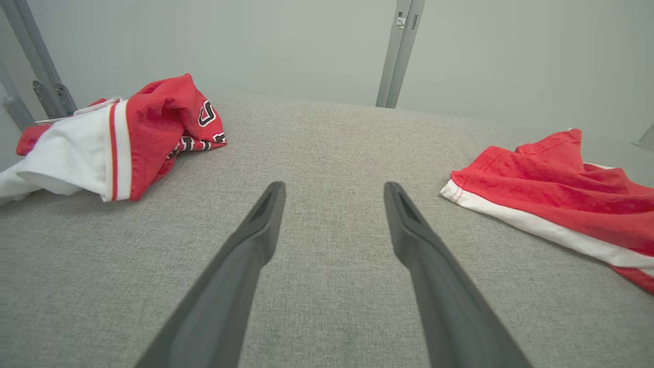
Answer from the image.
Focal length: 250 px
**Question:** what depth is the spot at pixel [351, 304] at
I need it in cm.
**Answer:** 17.0

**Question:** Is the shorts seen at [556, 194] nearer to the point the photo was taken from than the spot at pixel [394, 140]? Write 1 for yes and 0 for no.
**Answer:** 1

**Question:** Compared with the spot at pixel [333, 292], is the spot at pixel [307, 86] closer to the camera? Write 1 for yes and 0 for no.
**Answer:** 0

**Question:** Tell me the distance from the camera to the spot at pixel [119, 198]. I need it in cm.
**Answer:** 20.0

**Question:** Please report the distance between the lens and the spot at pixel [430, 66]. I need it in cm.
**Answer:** 71.4

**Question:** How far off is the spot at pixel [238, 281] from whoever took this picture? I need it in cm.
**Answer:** 6.6

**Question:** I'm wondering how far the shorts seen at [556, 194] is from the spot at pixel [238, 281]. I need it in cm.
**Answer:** 30.7

